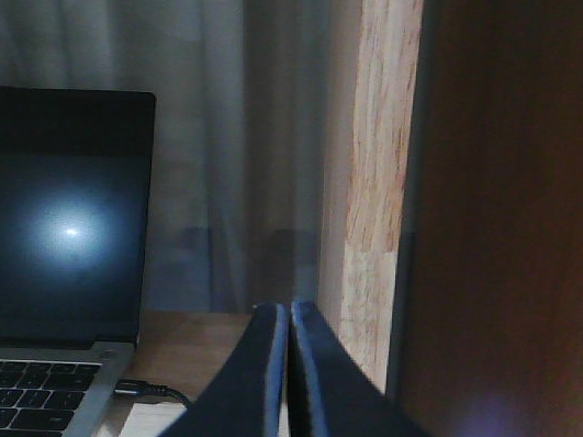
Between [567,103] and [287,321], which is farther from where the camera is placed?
[567,103]

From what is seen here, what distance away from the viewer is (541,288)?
34.9 centimetres

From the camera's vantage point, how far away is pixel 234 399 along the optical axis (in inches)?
3.13

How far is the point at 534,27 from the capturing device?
36.5 centimetres

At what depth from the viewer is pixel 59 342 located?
0.475 metres

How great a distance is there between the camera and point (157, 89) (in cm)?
59.3

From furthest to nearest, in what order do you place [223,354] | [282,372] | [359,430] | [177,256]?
[177,256]
[223,354]
[282,372]
[359,430]

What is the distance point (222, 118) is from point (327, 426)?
1.822 ft

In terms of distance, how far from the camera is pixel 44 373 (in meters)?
0.424

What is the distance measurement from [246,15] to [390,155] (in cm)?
39.8

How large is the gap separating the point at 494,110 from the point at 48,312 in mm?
398

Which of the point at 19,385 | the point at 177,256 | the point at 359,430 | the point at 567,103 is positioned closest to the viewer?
the point at 359,430

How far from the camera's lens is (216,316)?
0.610 metres

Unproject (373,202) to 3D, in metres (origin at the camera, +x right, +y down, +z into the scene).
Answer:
(0.036, -0.007, 0.240)

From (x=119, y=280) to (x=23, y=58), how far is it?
11.06 inches

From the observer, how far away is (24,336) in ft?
1.551

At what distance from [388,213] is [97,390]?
28.1 centimetres

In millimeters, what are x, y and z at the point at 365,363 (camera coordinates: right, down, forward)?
(38, 75, 285)

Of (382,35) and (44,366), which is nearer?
(382,35)

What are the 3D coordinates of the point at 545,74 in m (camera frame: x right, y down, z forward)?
(0.164, -0.094, 0.356)

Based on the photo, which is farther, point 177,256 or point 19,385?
point 177,256

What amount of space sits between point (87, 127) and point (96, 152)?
0.025 m

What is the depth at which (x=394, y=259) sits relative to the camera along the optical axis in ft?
0.819
